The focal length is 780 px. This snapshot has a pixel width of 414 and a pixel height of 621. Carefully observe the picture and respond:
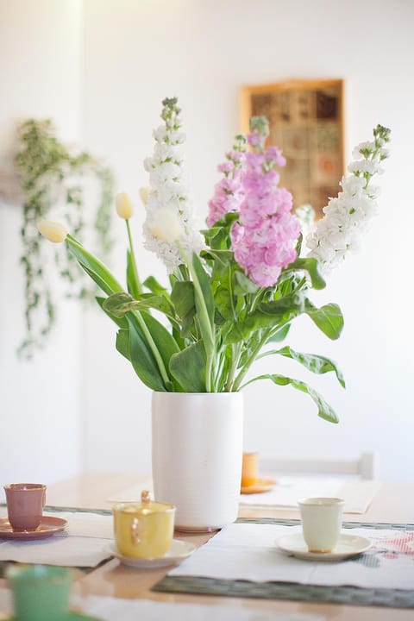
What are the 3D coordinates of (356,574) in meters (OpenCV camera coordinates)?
(0.16, 0.29, 0.84)

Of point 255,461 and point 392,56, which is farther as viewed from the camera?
point 392,56

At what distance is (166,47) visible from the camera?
9.30 feet

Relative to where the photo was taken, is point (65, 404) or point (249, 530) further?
point (65, 404)

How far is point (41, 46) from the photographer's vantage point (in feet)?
8.40

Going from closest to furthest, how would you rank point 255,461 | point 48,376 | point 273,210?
point 273,210 < point 255,461 < point 48,376

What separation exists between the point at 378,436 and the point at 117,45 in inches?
67.1

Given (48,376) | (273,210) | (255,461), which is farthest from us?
(48,376)

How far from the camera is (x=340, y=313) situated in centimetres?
108

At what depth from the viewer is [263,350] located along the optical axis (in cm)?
244

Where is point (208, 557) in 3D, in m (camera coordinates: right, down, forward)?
(0.00, 0.29, 0.92)

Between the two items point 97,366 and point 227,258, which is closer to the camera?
point 227,258

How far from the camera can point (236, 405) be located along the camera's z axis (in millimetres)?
1110

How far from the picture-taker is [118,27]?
2.89 metres

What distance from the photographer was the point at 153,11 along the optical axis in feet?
9.36

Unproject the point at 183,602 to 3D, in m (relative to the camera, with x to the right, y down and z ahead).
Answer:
(-0.02, 0.29, 0.76)

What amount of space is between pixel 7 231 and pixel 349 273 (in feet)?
3.73

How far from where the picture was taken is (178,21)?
2.83 meters

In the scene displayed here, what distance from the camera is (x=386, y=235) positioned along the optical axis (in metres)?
2.62

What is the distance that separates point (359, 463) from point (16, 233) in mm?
1249

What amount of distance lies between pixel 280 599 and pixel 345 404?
1.91m

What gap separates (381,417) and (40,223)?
1802 mm

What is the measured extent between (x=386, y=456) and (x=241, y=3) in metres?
1.67
